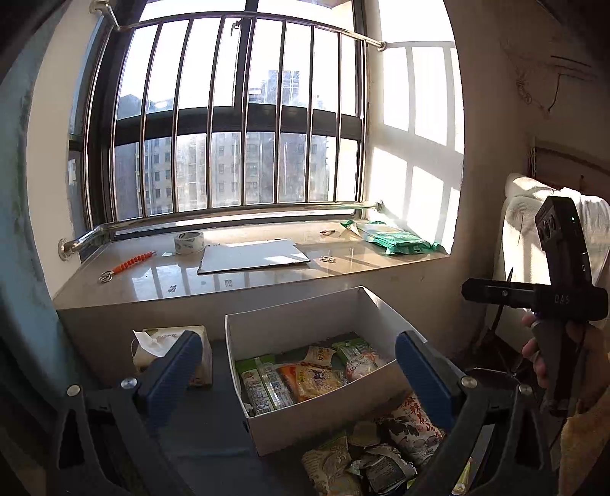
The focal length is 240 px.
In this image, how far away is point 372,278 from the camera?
1.911 ft

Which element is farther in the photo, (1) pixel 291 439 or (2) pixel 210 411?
(2) pixel 210 411

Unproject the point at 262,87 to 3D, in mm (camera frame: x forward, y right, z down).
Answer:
(701, -147, -674)

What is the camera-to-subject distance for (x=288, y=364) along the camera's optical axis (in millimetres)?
410

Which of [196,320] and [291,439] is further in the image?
[196,320]

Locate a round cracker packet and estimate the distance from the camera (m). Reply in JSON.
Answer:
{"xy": [362, 362], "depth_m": 0.387}

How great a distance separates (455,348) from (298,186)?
117.9cm

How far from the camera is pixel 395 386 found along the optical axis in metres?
0.334

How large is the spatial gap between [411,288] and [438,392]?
66.7cm

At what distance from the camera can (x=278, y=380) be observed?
37.2cm

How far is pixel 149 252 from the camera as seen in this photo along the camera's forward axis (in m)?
0.613

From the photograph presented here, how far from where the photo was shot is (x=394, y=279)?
618mm

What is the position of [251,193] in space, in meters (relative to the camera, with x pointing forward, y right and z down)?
(0.842, -0.187, -0.267)

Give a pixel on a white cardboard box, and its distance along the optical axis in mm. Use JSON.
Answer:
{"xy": [305, 416], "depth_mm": 239}

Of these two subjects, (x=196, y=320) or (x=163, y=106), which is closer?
(x=196, y=320)

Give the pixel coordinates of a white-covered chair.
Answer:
[526,236]

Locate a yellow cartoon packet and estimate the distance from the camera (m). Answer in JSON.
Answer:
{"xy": [316, 379], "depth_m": 0.359}

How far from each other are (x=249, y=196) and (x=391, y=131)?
670mm

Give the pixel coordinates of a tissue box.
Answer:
[171,343]

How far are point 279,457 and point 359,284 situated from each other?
431mm

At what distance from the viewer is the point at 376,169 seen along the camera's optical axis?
3.287ft

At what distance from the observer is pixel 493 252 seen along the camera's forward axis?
82.9cm

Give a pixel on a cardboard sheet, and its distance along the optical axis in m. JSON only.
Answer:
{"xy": [253, 259], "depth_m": 0.597}
